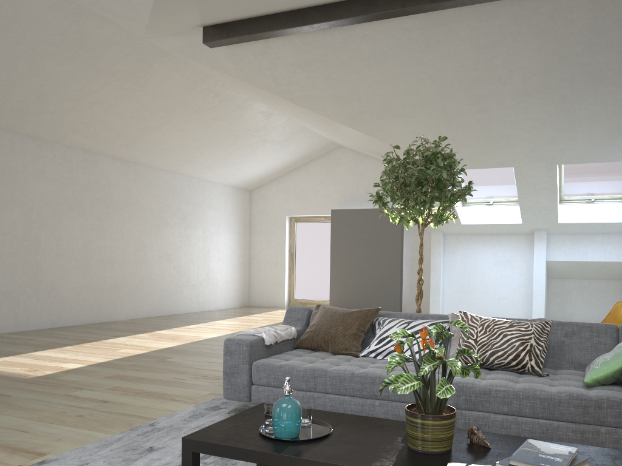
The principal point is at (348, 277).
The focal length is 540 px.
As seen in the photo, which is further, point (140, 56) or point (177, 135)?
point (177, 135)

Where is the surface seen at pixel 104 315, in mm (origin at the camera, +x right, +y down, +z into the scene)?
(-4054, 636, 8973)

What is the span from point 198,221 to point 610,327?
925cm

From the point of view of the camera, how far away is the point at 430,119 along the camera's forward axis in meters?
7.04

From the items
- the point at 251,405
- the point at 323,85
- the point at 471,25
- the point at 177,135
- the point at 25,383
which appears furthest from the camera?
the point at 177,135

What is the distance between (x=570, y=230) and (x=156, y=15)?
24.2ft

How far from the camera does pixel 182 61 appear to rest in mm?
7139

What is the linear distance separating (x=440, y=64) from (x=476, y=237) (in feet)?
14.9

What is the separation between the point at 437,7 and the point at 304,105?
2550 millimetres

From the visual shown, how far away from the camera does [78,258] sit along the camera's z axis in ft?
27.7

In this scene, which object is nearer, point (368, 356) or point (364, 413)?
point (364, 413)

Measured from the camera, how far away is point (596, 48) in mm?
5516

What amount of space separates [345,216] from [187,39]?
581cm

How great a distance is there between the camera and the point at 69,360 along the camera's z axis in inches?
214

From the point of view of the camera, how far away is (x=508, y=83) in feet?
20.3

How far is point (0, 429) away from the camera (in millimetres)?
3193

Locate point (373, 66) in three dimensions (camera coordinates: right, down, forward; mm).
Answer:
(290, -2463, 6278)

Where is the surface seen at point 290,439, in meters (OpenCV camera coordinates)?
(-0.22, 0.62, 2.07)

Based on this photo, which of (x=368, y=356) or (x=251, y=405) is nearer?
(x=368, y=356)

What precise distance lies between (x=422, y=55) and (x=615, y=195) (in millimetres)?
4642

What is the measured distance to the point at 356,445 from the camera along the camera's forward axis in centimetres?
205

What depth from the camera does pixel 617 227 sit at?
9.00m

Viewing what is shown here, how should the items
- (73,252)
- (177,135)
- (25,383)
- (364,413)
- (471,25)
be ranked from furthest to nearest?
1. (177,135)
2. (73,252)
3. (471,25)
4. (25,383)
5. (364,413)
